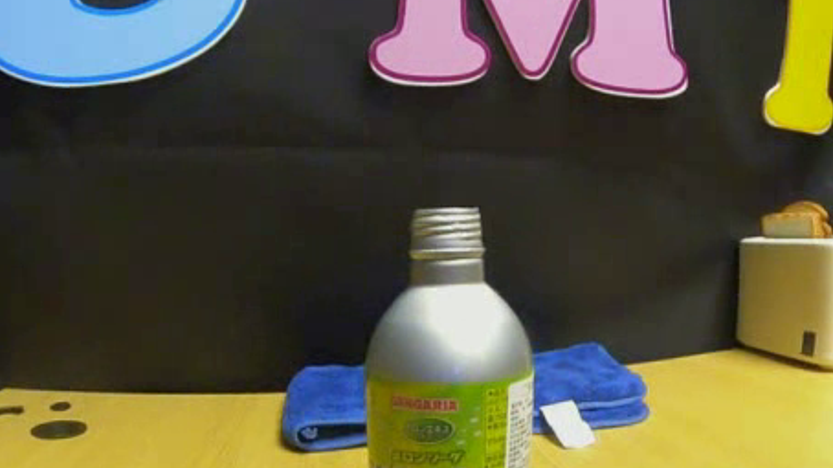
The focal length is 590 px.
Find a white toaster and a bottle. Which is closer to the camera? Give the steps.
White toaster: pixel (815, 279), depth ≈ 51.1 cm
Bottle: pixel (448, 362), depth ≈ 18.3 cm
Compare the depths: 18.3 < 51.1
Closer: bottle
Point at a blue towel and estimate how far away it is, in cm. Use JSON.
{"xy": [578, 375], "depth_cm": 51.4}
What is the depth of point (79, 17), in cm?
42.9
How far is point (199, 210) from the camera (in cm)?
49.4
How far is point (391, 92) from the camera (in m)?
0.492
